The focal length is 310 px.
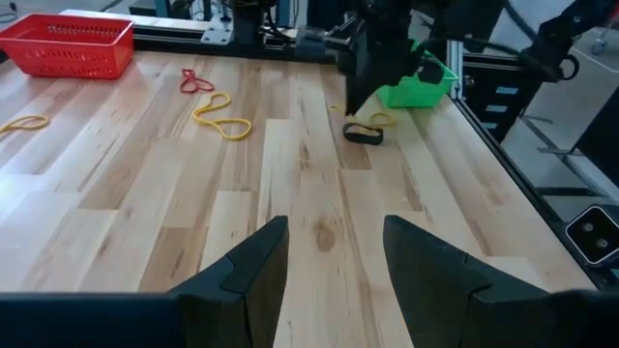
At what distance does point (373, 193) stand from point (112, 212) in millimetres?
264

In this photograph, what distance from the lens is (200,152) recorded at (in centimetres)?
37.1

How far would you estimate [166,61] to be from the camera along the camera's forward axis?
539 millimetres

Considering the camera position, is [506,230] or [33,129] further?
[33,129]

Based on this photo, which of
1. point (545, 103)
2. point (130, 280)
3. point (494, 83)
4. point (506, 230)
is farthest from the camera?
point (545, 103)

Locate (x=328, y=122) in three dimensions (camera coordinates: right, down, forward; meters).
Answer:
(0.024, -0.078, 0.449)

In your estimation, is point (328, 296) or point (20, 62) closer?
point (328, 296)

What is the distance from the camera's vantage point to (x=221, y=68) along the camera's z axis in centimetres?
54.0

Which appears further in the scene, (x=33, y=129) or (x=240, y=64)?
(x=240, y=64)

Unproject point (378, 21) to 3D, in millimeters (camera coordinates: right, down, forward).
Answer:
(71, -163, 329)

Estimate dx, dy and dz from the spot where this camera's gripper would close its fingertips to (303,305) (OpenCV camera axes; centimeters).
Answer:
(-1.7, 8.3, 13.8)

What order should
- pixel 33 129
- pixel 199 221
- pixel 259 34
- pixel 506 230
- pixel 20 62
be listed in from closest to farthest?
pixel 199 221 → pixel 506 230 → pixel 33 129 → pixel 20 62 → pixel 259 34

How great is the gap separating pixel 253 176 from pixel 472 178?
26.8 centimetres

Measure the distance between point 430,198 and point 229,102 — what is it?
0.31 meters

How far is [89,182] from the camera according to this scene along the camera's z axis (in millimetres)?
319

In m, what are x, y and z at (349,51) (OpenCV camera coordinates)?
(0.045, -0.148, 0.370)

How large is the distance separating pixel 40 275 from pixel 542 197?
509mm

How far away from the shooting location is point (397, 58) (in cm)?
32.1

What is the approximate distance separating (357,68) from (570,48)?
54.4 centimetres

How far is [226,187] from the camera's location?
13.15 inches

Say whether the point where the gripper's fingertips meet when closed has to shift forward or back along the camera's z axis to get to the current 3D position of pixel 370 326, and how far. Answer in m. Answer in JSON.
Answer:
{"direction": "forward", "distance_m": 0.132}

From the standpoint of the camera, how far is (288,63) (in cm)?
58.2

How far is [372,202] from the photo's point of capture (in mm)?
341

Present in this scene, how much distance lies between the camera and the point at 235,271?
0.07 metres

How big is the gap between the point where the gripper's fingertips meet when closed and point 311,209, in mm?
216

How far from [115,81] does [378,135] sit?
40.1cm

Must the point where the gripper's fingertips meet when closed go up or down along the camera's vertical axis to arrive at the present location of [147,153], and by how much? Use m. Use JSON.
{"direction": "up", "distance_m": 0.046}
